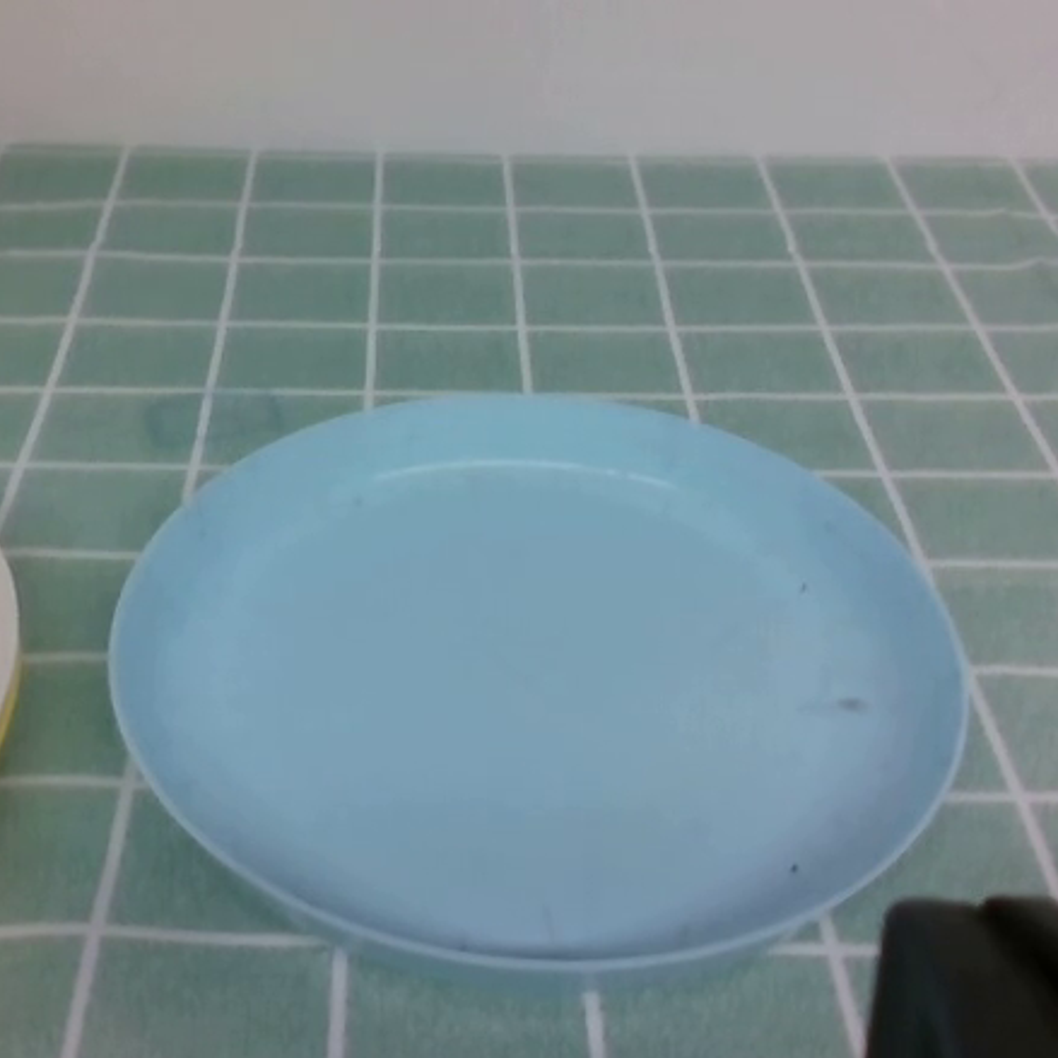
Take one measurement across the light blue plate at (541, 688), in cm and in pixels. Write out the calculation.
Actual size ≈ 18.6 cm
Edge pixels: (110, 653), (965, 724)
Size in pixels = sqrt((965 - 110)^2 + (724 - 653)^2) = 858 px
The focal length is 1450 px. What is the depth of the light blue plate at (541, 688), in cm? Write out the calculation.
Depth = focal length * actual size / size in pixels = 1450 * 18.6 / 858 = 31.4 cm
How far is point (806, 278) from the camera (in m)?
0.476
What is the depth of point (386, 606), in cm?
35.9
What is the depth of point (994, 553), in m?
0.378
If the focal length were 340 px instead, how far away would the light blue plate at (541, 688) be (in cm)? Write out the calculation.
Depth = focal length * actual size / size in pixels = 340 * 18.6 / 858 = 7.4 cm
